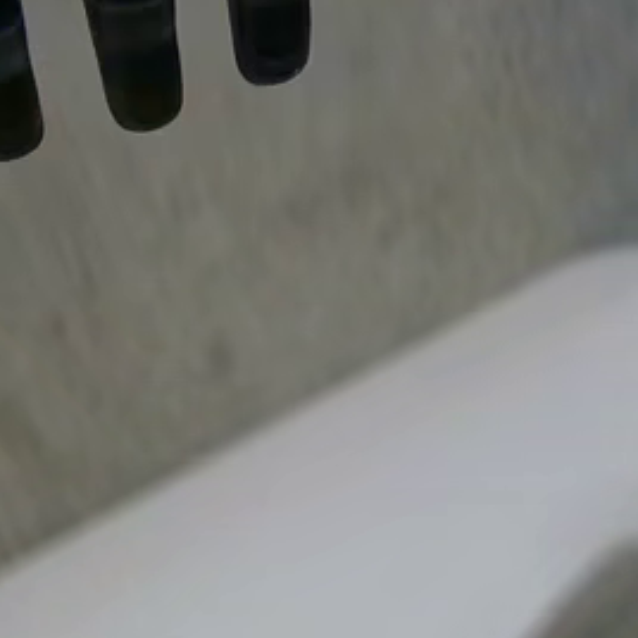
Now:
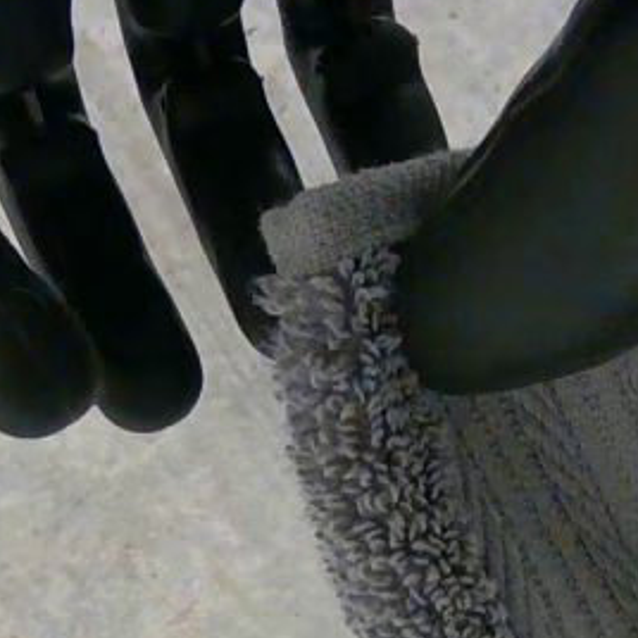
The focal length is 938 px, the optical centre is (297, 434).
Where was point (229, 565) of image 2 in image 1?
out of view
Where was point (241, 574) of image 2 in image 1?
out of view
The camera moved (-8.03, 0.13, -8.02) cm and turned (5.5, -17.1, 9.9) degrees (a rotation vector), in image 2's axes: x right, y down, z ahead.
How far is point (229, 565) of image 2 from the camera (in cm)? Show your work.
In image 1: out of view, so can't triangulate
Depth by eye ~ 75.3 cm
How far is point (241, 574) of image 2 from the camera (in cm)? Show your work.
In image 1: out of view, so can't triangulate
Depth by eye ~ 75.5 cm
